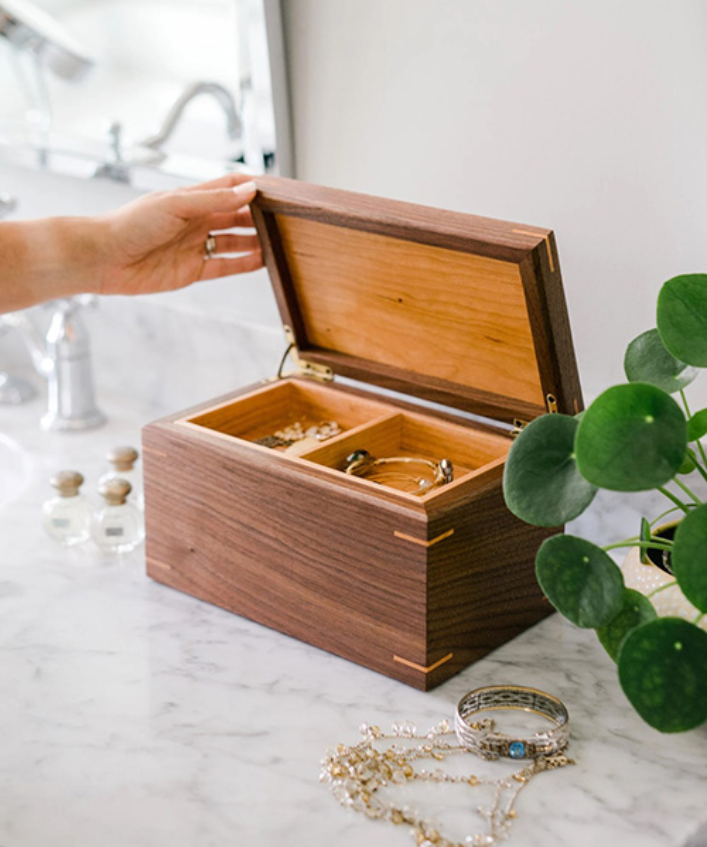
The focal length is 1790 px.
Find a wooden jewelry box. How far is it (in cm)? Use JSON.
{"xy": [342, 521], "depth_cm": 104.2}
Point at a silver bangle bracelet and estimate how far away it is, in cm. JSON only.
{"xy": [505, 743], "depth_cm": 98.2}
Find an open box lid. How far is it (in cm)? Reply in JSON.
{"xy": [422, 299], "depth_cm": 112.9}
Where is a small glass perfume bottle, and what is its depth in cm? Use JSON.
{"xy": [67, 511], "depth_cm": 122.0}
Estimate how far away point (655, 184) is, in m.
1.104
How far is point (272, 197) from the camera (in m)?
1.133
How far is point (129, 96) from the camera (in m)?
1.373
